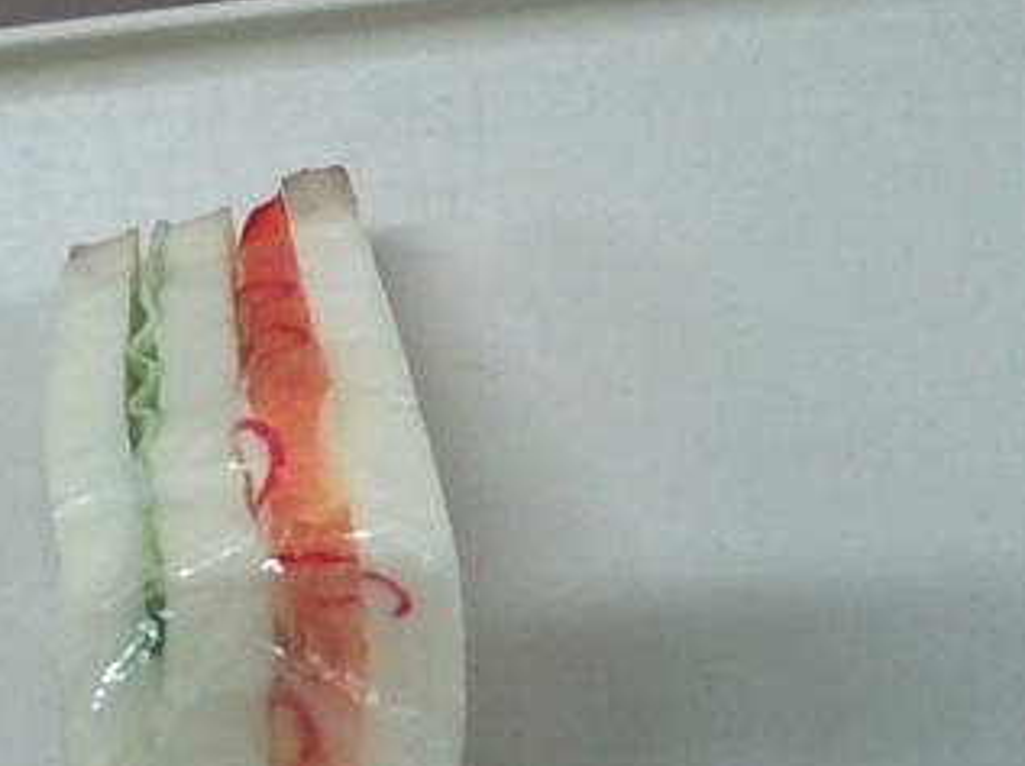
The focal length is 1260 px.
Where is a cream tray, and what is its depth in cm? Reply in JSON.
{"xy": [868, 515], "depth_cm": 23.5}
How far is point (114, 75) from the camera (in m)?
0.232
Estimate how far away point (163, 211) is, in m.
0.233
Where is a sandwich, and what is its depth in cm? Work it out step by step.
Pixel: (247, 641)
Opposite edges: (61, 669), (464, 632)
Size in the image = √((464 - 61)² + (669 - 632)²) = 405 px
True size ≈ 4.7 cm
Depth = focal length · true size / size in the image = 1260 · 4.7 / 405 = 14.6 cm
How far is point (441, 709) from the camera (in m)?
0.143
